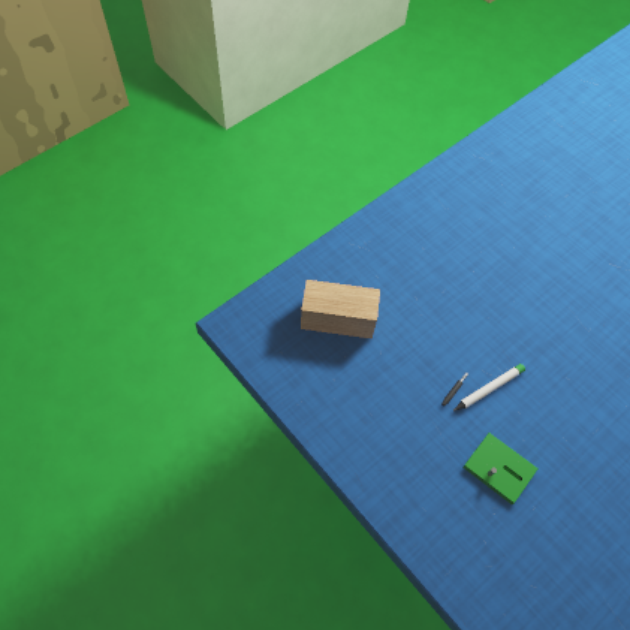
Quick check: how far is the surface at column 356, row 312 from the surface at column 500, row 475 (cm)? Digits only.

23.3

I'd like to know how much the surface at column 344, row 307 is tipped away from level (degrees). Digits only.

2

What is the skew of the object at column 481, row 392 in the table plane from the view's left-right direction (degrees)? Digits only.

33

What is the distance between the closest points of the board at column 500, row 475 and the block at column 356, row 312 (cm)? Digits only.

16.9

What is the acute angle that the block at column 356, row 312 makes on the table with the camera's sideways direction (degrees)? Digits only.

8

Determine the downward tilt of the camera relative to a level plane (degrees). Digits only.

61

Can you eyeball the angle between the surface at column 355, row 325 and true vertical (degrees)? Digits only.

1

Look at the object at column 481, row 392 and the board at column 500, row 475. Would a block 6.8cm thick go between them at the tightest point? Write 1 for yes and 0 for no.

0

